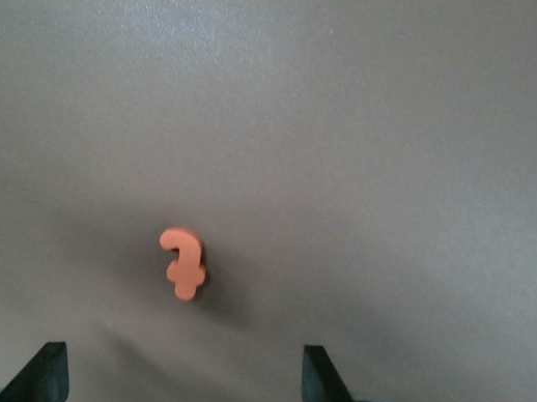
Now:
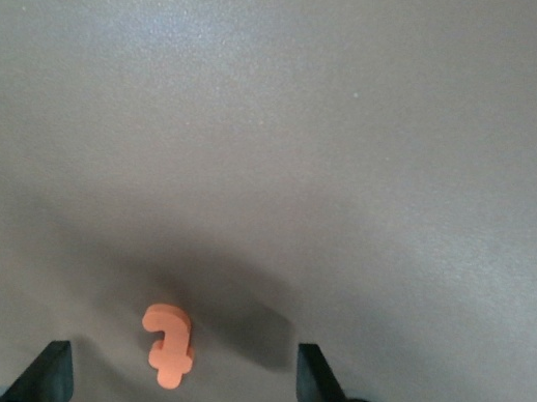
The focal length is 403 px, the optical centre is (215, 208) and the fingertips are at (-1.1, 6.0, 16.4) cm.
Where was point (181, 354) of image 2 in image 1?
[195, 268]
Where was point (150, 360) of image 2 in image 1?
[168, 275]
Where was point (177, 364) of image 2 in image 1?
[192, 276]
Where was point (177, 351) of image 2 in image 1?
[191, 265]
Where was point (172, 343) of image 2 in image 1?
[186, 258]
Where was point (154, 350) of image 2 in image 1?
[171, 266]
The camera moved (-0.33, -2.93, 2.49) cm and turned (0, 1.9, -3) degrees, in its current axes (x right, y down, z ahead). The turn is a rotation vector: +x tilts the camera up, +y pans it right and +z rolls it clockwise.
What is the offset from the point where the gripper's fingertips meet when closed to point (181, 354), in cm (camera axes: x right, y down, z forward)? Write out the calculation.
Same point in image 1: (195, 268)
Lens distortion: small
Without the rotation = (195, 268) rotated by (0, -1.9, 3) degrees = (178, 267)
Shift in y = 267 - 354 = -87 px
Pixels from centre = 267 - 208 = 59 px
Depth = (focal length * move down - pixels from centre * move ahead) / shift = (403 * (-2.93) - 59 * 2.49) / (-87) = (-1180.79 - 146.91) / (-87) = -1327.7 / (-87) = 15.3 cm
Right of the camera = (x - centre x) * depth / focal length = (181 - 215) * 15.3 / 403 = -1.3 cm
Down from the camera = (y - centre y) * depth / focal length = (354 - 208) * 15.3 / 403 = 5.5 cm
Offset = (right, down, depth) - fingertips = (-1.3, 5.5, 15.3) - (-1.1, 6.0, 16.4) = (-0.2, -0.5, -1.1) cm
Between the fingers? yes
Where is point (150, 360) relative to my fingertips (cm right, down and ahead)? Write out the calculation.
Same point in image 1: (168, 275)
Lens distortion: small
Without the rotation = (168, 275) rotated by (0, -1.9, 3) degrees = (151, 272)
Shift in y = 272 - 360 = -88 px
Pixels from centre = 272 - 208 = 64 px
Depth = (focal length * move down - pixels from centre * move ahead) / shift = (403 * (-2.93) - 64 * 2.49) / (-88) = (-1180.79 - 159.36) / (-88) = -1340.15 / (-88) = 15.2 cm
Right of the camera = (x - centre x) * depth / focal length = (150 - 215) * 15.2 / 403 = -2.5 cm
Down from the camera = (y - centre y) * depth / focal length = (360 - 208) * 15.2 / 403 = 5.7 cm
Offset = (right, down, depth) - fingertips = (-2.5, 5.7, 15.2) - (-1.1, 6.0, 16.4) = (-1.4, -0.3, -1.2) cm
Between the fingers? yes
